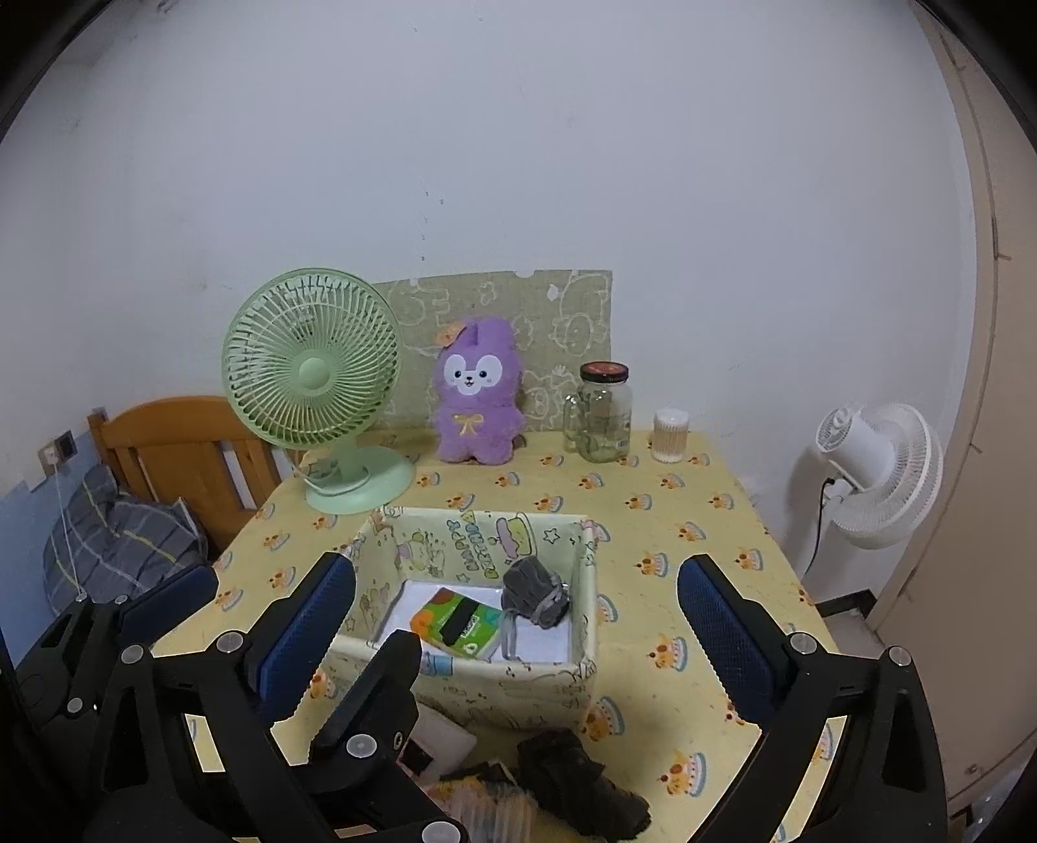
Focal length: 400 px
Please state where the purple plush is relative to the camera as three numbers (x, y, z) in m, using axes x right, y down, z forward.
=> (-0.056, -0.105, 0.582)
